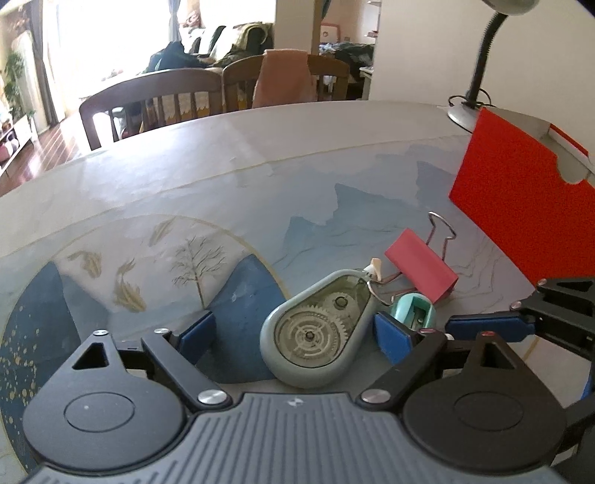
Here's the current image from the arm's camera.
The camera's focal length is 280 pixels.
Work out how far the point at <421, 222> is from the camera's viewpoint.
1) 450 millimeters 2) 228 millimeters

2

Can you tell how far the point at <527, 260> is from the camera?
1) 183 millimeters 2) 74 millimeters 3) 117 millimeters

1

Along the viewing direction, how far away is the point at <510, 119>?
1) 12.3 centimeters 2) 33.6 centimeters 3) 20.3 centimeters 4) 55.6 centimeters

3

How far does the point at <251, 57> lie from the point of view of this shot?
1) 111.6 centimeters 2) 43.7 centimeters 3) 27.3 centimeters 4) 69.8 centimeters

4

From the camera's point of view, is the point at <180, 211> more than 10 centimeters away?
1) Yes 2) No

1

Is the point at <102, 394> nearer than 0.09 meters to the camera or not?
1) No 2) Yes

2

